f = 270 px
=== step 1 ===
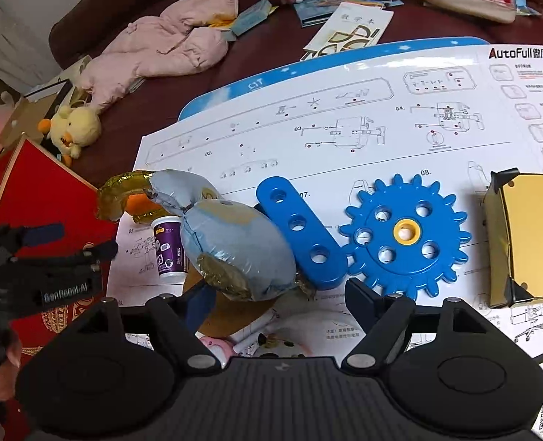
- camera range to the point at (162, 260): 277 mm
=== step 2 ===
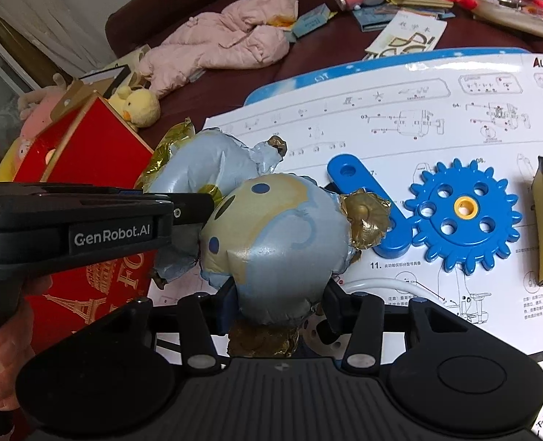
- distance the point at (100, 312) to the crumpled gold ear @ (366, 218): 329 mm
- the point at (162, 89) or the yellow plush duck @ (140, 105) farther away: the point at (162, 89)
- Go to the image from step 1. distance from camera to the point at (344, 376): 52 mm
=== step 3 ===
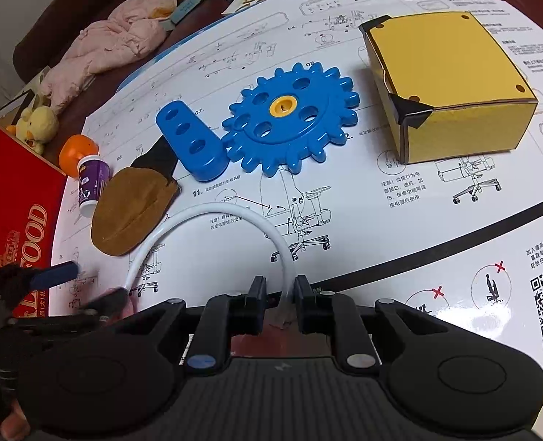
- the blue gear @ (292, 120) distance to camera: 204 mm
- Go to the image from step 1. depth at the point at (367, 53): 352 mm
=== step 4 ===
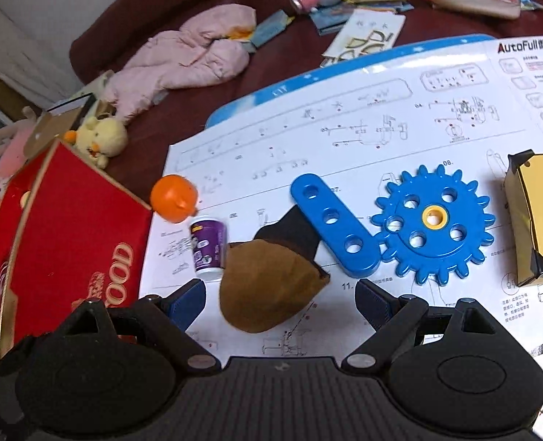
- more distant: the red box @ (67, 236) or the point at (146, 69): the point at (146, 69)
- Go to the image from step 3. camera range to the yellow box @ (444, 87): 117 mm
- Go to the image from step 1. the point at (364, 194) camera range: 252 mm
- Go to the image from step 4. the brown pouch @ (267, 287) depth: 252 mm
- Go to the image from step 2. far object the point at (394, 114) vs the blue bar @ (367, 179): the point at (394, 114)
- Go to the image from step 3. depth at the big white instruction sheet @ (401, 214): 160 mm
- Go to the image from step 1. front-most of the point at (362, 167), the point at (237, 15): the point at (362, 167)
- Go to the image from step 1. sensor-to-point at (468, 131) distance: 241 mm
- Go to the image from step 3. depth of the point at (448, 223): 145 mm
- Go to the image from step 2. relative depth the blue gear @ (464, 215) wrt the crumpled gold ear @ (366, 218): 64 mm
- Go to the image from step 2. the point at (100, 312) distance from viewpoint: 284 mm
